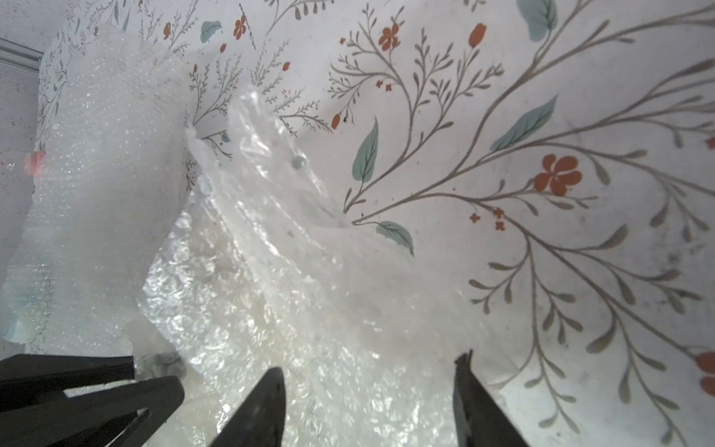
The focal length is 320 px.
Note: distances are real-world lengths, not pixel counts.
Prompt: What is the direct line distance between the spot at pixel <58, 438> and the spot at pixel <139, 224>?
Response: ~23.4 centimeters

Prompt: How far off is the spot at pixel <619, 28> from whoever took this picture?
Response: I'd estimate 10.9 centimeters.

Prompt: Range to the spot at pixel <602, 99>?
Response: It's roughly 11.2 centimeters from the lens.

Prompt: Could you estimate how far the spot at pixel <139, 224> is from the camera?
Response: It's about 33.2 centimeters away.

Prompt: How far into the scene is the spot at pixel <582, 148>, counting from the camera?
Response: That's 11.5 centimeters.

